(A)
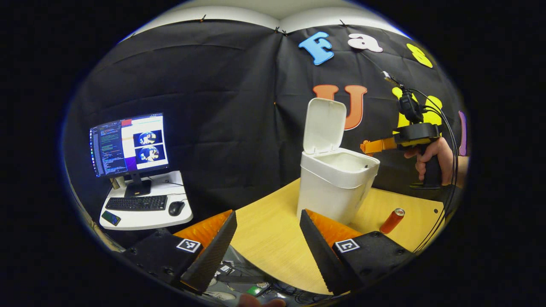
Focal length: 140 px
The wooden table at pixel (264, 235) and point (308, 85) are 0.891 m apart.
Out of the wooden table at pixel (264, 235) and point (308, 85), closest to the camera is the wooden table at pixel (264, 235).
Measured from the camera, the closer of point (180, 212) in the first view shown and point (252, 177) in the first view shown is point (180, 212) in the first view shown.
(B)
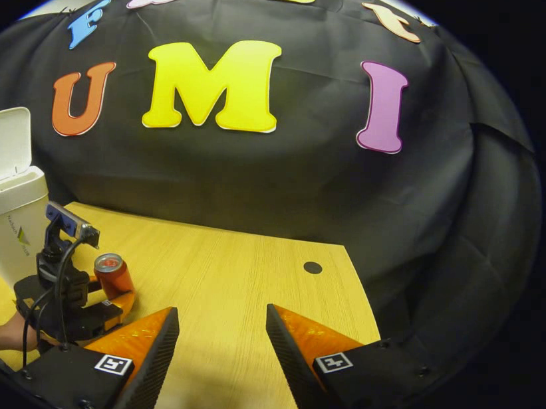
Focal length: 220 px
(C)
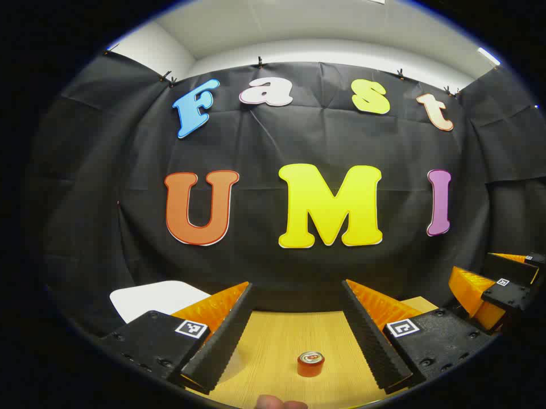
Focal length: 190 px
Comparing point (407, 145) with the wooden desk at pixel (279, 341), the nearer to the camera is the wooden desk at pixel (279, 341).
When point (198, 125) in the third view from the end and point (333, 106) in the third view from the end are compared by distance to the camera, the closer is point (333, 106) in the third view from the end.
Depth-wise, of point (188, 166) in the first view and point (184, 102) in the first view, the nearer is point (184, 102) in the first view.
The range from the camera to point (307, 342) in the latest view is 0.388 m.
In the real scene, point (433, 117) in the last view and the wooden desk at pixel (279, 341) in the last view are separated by 1.114 m, point to point.
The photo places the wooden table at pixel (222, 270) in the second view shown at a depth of 0.482 m.
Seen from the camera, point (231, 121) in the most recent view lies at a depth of 0.622 m.
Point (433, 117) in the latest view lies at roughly 0.451 m from the camera.
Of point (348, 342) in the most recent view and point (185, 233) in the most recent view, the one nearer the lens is point (348, 342) in the most recent view.
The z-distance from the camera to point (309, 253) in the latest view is 0.518 m.
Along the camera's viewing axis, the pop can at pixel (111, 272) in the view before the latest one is 0.232 m out.
